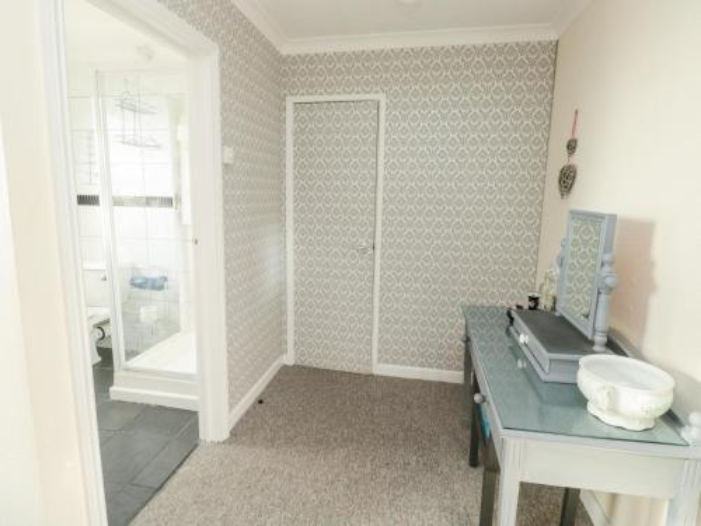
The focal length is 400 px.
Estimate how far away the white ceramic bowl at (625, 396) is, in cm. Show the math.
Edge pixels: (577, 385), (674, 385)
Real span ≈ 27.4 cm
Span in pixels = 674 - 577 = 97 px
Distance = focal length * real span / span in pixels = 400 * 27.4 / 97 = 113.0 cm
